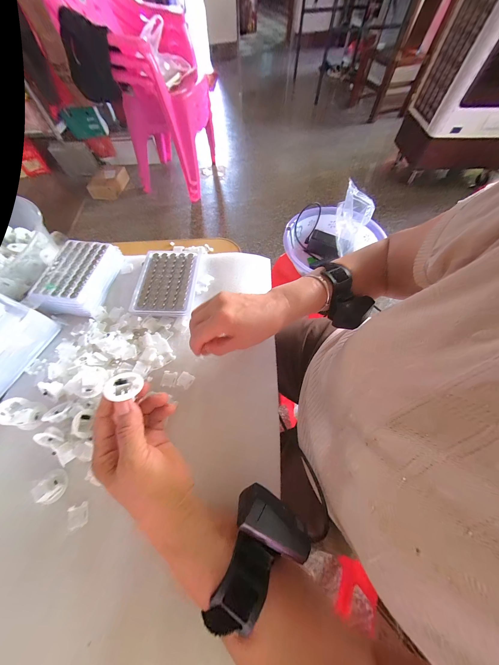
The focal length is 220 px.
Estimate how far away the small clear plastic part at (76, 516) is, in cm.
24.4
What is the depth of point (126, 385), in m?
0.21
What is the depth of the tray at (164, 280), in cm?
37.3
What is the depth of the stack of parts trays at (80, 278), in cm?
37.0
